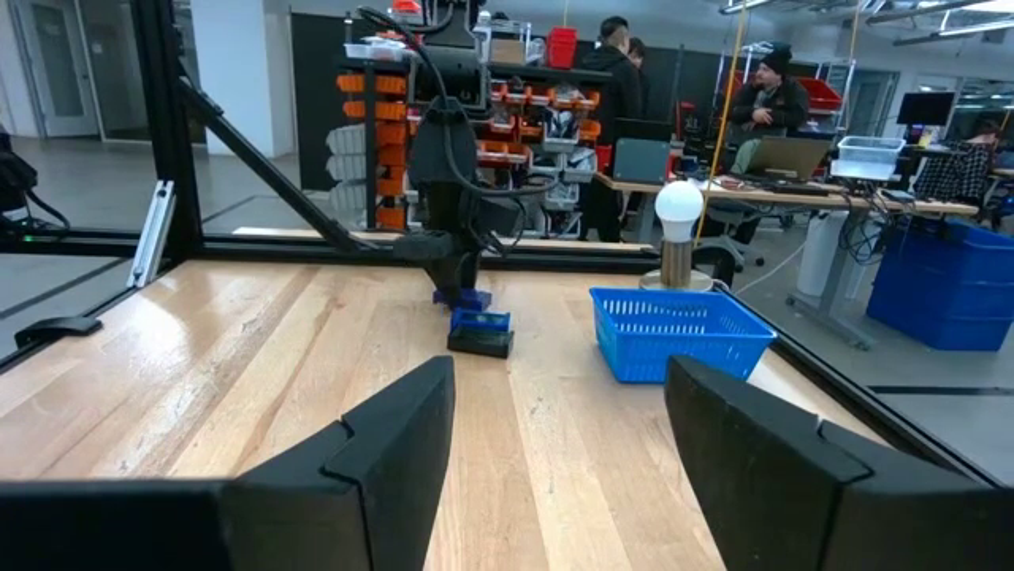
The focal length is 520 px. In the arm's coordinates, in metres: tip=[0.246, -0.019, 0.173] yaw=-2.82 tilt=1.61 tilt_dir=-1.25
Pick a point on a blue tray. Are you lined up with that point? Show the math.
Blue tray: pixel (682, 335)
Where the gripper would land if it went straight down: below the image
Gap right in the image ≈ 0.153 m
Gap up in the image ≈ 0.324 m
Image right, in the arm's axes = (cos(yaw), sin(yaw)) = (cos(-2.82), sin(-2.82)) = (-0.949, -0.316)
Image up, in the arm's axes = (-sin(yaw), cos(yaw)) = (0.316, -0.949)
Move = gap right × image right + gap up × image up = 0.153 × (-0.949, -0.316) + 0.324 × (0.316, -0.949) = (-0.043, -0.356) m
Goal = tip + move = (0.246, -0.019) + (-0.043, -0.356) = (0.203, -0.375) m
Distance to move = √((-0.043)² + (-0.356)²) = 0.359 m
Lined up (within 0.02 m)? 0.359 ≥ 0.02, so no
